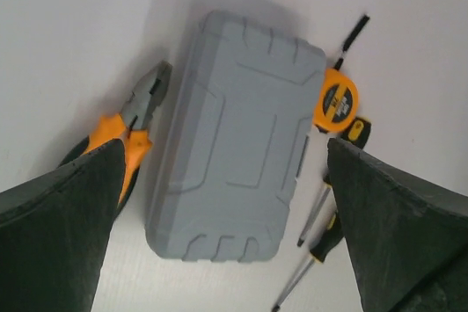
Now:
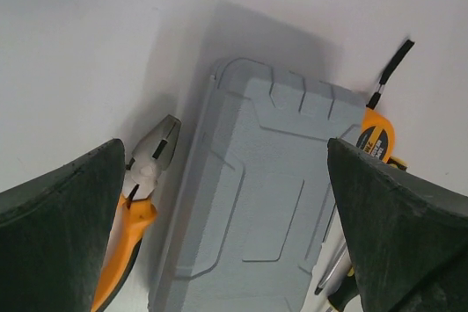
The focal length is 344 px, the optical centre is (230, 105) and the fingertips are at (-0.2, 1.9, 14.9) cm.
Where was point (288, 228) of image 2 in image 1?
[264, 158]
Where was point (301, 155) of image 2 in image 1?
[272, 92]
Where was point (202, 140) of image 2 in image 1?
[189, 76]
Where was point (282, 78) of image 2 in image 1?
[253, 24]
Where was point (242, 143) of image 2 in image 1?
[222, 75]
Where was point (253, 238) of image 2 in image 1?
[234, 163]
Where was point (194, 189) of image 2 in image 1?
[183, 115]
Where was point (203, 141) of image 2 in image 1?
[190, 77]
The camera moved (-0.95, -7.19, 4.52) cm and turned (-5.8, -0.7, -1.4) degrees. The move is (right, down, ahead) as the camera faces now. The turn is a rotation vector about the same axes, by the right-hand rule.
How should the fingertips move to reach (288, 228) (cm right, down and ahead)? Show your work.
Same point in image 1: (264, 158)
Lens distortion: small
Corrected for the turn = (264, 158) rotated by (5.8, 0.7, 1.4) degrees = (267, 124)
Shift in y = 124 − 228 = -104 px
Pixels from centre = 124 − 105 = 19 px
Depth = (focal length × move down − pixels from centre × move ahead) ÷ shift = (344 × (-7.19) − 19 × 4.52) ÷ (-104) = (-2473.36 − 85.88) ÷ (-104) = -2559.24 ÷ (-104) = 24.6 cm
Right of the camera = (x − centre x) × depth ÷ focal length = (288 − 230) × 24.6 ÷ 344 = 4.1 cm
Down from the camera = (y − centre y) × depth ÷ focal length = (228 − 105) × 24.6 ÷ 344 = 8.8 cm
From the fingertips = (right, down, depth) − fingertips = (4.1, 8.8, 24.6) − (-0.2, 1.9, 14.9) = (4.3, 6.9, 9.7) cm
Between the fingers? no
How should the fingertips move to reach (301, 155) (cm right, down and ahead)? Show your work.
Same point in image 1: (272, 92)
Lens distortion: small
Corrected for the turn = (272, 92) rotated by (5.8, 0.7, 1.4) degrees = (277, 58)
Shift in y = 58 − 155 = -97 px
Pixels from centre = 58 − 105 = -47 px
Depth = (focal length × move down − pixels from centre × move ahead) ÷ shift = (344 × (-7.19) − (-47) × 4.52) ÷ (-97) = (-2473.36 − (-212.44)) ÷ (-97) = -2260.92 ÷ (-97) = 23.3 cm
Right of the camera = (x − centre x) × depth ÷ focal length = (301 − 230) × 23.3 ÷ 344 = 4.8 cm
Down from the camera = (y − centre y) × depth ÷ focal length = (155 − 105) × 23.3 ÷ 344 = 3.4 cm
From the fingertips = (right, down, depth) − fingertips = (4.8, 3.4, 23.3) − (-0.2, 1.9, 14.9) = (5.0, 1.5, 8.4) cm
Between the fingers? no
